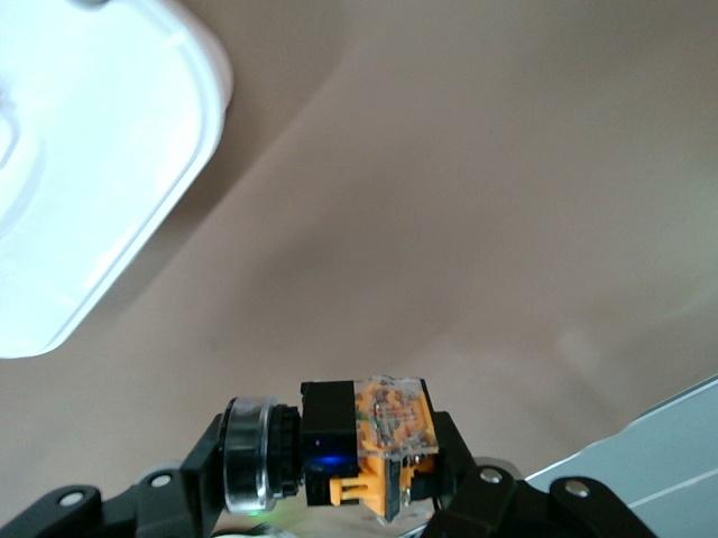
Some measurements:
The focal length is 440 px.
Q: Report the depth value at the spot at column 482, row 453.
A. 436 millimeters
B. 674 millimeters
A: B. 674 millimeters
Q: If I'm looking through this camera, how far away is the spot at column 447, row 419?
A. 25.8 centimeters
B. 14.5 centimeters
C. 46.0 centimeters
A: B. 14.5 centimeters
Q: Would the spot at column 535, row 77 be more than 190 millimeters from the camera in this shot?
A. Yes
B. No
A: A. Yes
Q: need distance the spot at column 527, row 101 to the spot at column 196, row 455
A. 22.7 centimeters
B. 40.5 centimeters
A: B. 40.5 centimeters
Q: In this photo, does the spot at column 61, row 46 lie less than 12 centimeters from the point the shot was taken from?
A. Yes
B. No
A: B. No
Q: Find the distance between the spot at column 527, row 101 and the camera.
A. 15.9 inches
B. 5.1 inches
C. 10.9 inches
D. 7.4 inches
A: A. 15.9 inches
